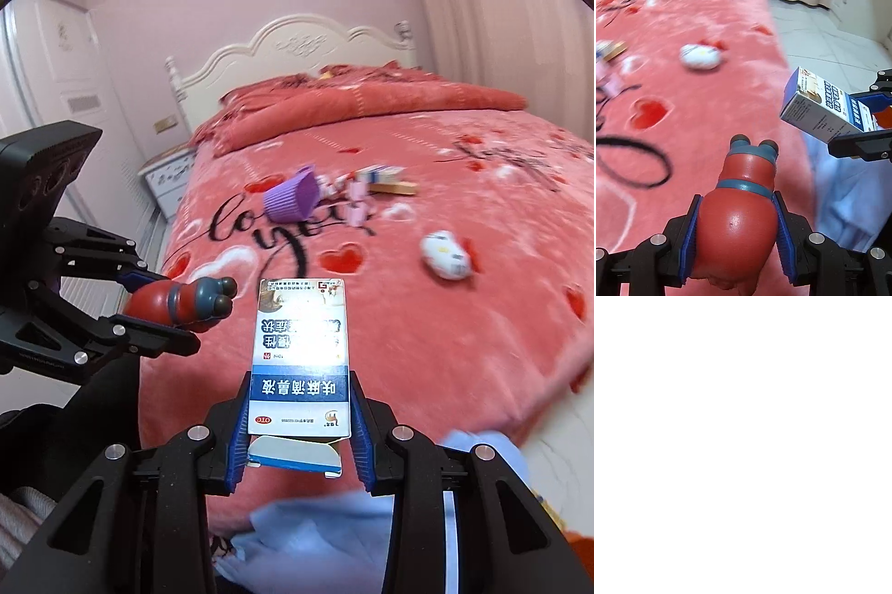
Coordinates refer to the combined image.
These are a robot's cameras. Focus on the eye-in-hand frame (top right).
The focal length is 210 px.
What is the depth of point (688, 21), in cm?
37.1
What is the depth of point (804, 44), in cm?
122.5
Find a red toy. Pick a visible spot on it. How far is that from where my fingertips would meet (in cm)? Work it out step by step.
Where the fingertips would meet: pixel (735, 206), depth ≈ 13.1 cm
Red toy: pixel (741, 223), depth ≈ 8.5 cm
Forward = object depth - fingertip depth = 8.5 - 13.1 = -4.6 cm
Right of the fingertips ≈ 0.3 cm
Down from the fingertips ≈ -0.4 cm
Straight-line distance = √(forward² + right² + down²) = √((-4.6)² + 0.3² + (-0.4)²) = 4.6 cm
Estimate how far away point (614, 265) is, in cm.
6.5
